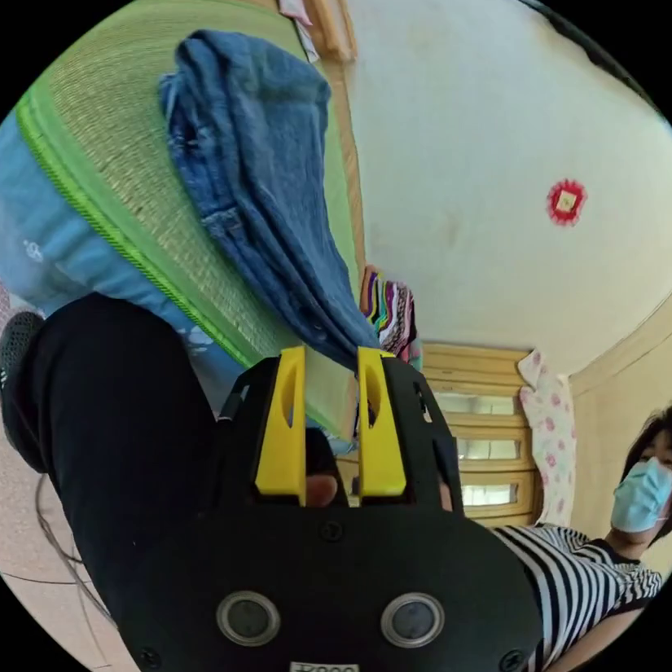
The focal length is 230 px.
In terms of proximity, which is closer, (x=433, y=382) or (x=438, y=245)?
(x=438, y=245)

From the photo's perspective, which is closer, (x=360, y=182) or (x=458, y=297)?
(x=360, y=182)

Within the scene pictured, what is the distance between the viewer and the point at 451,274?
1.865 metres

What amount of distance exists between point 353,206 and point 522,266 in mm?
1498

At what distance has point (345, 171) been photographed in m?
1.040

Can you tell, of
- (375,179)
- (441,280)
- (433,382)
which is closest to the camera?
(375,179)

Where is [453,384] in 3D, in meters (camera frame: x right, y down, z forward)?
(1.449, 0.563, 2.574)

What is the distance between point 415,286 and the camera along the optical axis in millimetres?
2111

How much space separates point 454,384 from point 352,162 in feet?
8.302

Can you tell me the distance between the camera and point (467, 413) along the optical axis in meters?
2.419

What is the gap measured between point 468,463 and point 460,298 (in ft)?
6.067

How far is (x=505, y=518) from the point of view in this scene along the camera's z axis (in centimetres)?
163.9

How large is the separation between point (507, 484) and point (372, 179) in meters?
3.295

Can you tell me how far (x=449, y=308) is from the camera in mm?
2265

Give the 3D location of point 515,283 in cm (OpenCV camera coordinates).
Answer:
(164.4, -51.8, 172.2)

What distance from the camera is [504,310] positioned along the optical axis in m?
2.065

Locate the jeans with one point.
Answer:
(263, 196)

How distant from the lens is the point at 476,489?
196.7 centimetres
